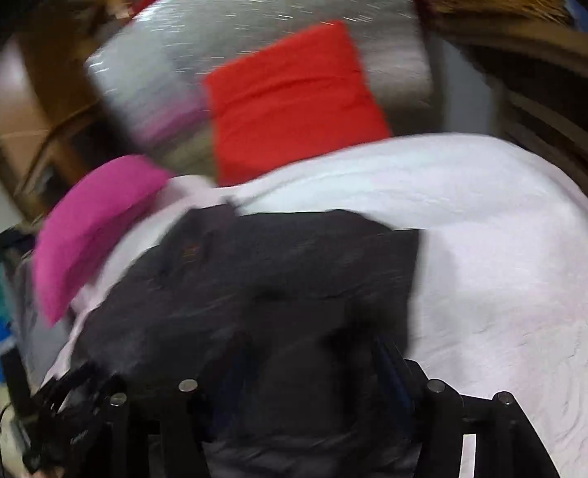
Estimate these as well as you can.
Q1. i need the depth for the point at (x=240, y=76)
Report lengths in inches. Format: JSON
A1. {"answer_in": 20.8}

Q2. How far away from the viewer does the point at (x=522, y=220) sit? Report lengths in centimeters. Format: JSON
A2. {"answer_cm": 18.1}

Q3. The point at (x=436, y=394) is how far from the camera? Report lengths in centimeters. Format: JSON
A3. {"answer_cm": 5.9}

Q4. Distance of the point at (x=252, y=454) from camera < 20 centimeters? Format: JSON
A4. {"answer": true}

